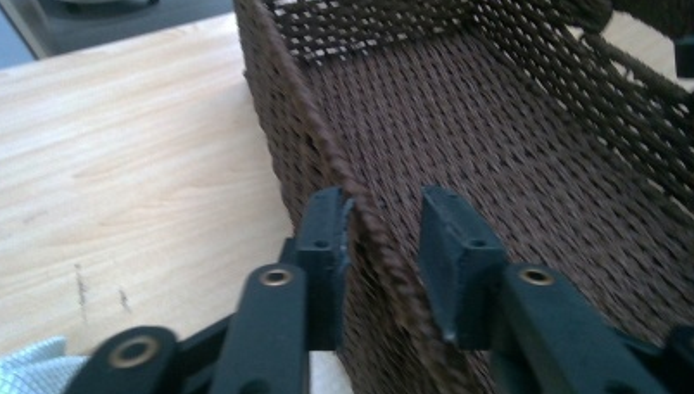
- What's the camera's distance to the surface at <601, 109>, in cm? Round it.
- About 29cm
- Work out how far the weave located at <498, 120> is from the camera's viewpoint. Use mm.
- About 306mm
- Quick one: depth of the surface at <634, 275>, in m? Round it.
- About 0.22m
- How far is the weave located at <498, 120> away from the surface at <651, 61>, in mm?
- About 232mm
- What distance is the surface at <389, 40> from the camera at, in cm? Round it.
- About 36cm
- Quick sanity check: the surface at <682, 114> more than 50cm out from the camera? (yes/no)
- No
